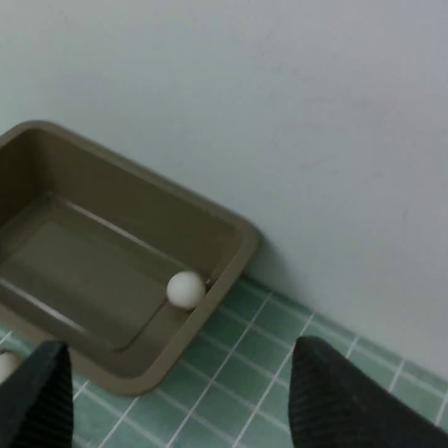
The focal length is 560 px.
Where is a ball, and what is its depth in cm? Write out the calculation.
Location: (186, 285)
Endpoints: (173, 305), (197, 273)
Apparent size = √((197 − 173)² + (305 − 273)²) = 40 px
Real size ≈ 4.1 cm
Depth = focal length × real size / apparent size = 560 × 4.1 / 40 = 57.4 cm
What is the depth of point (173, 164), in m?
0.574
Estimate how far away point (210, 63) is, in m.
0.457
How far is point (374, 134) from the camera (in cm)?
41.6
